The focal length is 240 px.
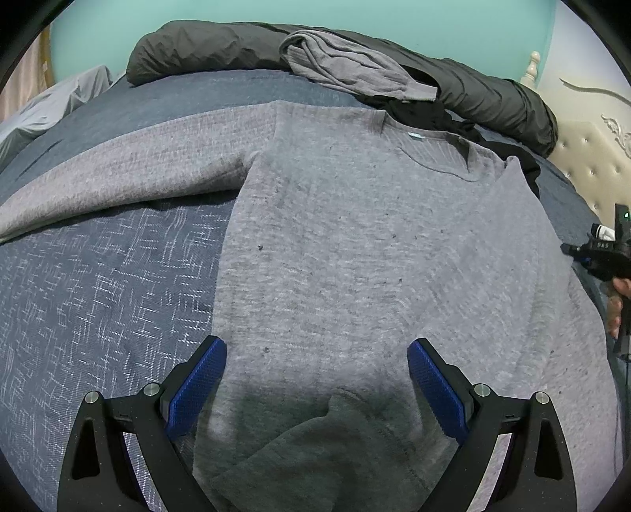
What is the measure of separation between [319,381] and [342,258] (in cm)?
7.2

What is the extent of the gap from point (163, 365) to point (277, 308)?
0.07 meters

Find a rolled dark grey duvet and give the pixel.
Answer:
(217, 47)

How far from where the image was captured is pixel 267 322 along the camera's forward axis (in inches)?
4.18

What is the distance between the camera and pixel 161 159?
174 millimetres

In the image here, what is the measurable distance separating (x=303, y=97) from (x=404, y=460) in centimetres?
52.5

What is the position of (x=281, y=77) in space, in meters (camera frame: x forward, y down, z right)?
(0.486, -0.499, -0.091)

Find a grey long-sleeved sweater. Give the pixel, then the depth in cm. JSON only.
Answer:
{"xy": [355, 256], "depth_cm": 14.6}

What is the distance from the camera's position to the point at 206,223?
15.3 centimetres

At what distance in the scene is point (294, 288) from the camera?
0.12 meters

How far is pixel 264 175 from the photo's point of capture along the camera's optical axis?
148 mm

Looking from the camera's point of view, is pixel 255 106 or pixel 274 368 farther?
pixel 255 106

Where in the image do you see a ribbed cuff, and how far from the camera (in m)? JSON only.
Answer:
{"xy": [335, 413], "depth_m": 0.088}

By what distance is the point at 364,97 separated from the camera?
446 millimetres

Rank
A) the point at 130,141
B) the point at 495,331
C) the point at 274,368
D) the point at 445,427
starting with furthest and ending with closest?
the point at 130,141, the point at 495,331, the point at 274,368, the point at 445,427

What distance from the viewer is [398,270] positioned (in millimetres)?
145

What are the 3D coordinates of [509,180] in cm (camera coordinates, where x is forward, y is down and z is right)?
(27.5, -13.9, 30.6)

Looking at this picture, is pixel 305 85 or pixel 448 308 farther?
pixel 305 85

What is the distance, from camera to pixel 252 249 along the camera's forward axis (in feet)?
0.40

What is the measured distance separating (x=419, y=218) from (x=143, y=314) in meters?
0.21

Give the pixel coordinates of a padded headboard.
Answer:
(583, 165)

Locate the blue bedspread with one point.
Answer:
[98,295]
